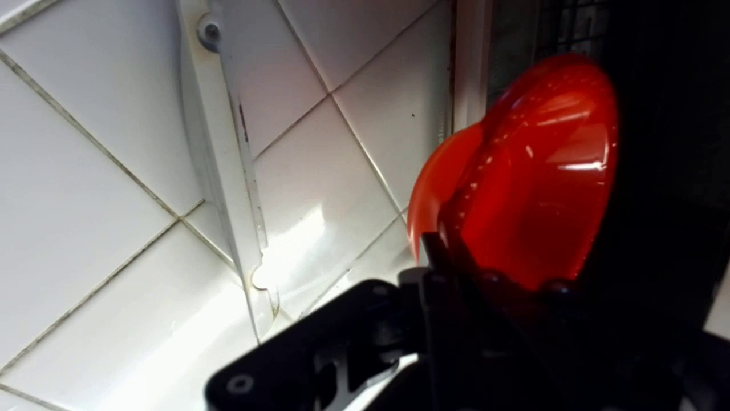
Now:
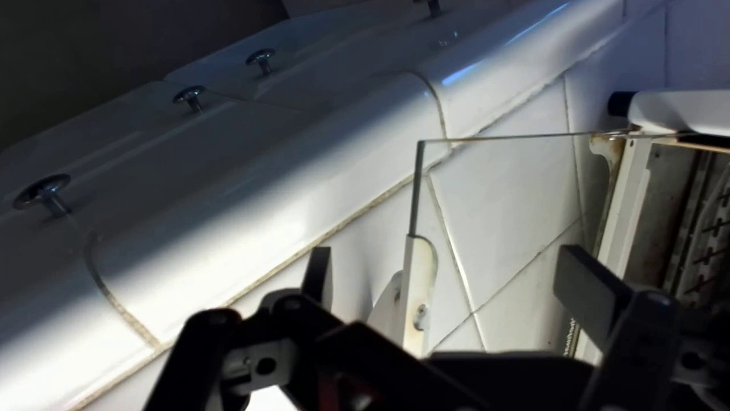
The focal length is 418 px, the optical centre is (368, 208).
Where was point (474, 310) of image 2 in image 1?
[333, 89]
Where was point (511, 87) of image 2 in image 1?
out of view
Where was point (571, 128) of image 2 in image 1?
out of view
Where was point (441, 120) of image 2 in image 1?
out of view
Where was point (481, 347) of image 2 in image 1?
[353, 134]
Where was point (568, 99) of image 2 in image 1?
out of view
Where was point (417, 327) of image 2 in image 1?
[210, 48]
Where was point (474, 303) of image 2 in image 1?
[330, 80]
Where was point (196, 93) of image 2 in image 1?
out of view
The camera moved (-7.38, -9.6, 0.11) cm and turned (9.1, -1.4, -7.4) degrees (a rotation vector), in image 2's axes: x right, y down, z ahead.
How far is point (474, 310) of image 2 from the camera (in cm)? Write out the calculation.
Same point in image 1: (333, 89)
Lens distortion: small
With the camera's turn undone = (333, 89) rotated by (-9.1, 1.4, 7.4) degrees = (355, 155)
Disparity in y = 155 - 310 = -155 px
Pixels from centre = 155 - 208 = -53 px
Depth = (focal length · move down - pixels from centre · move ahead) / disparity = (418 · (-9.6) - (-53) · 0.11) / (-155) = (-4012.8 - (-5.83)) / (-155) = -4006.97 / (-155) = 25.9 cm
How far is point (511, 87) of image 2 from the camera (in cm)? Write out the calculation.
Same point in image 1: out of view, so can't triangulate
Estimated depth ≈ 22.4 cm
